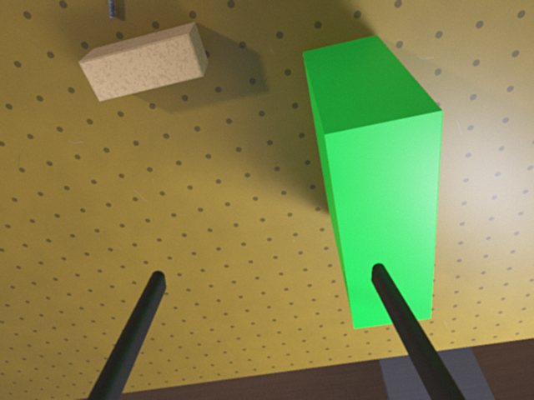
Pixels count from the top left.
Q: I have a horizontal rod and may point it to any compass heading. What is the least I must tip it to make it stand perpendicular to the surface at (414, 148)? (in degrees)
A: 90 degrees.
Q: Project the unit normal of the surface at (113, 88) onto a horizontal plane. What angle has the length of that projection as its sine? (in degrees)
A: 0 degrees.
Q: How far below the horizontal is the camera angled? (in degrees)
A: 52 degrees.
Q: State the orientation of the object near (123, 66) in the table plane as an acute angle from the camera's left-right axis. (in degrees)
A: 13 degrees.
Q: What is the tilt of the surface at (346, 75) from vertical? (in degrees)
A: 0 degrees.
